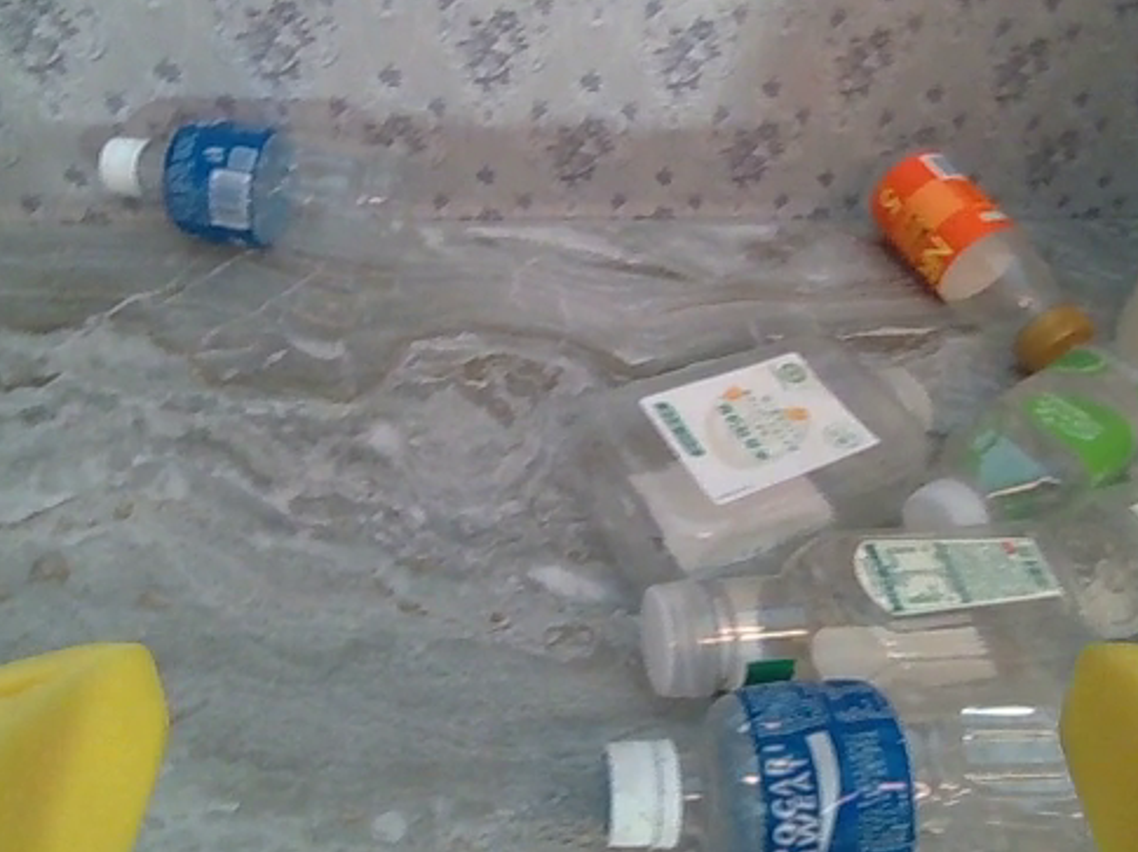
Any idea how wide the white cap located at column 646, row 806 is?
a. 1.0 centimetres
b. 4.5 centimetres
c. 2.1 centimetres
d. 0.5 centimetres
c
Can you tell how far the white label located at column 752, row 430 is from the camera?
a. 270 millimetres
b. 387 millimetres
b
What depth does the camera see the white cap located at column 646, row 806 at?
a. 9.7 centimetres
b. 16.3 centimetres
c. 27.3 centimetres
c
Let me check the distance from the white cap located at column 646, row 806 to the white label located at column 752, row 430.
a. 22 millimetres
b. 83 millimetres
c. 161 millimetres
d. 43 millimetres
c
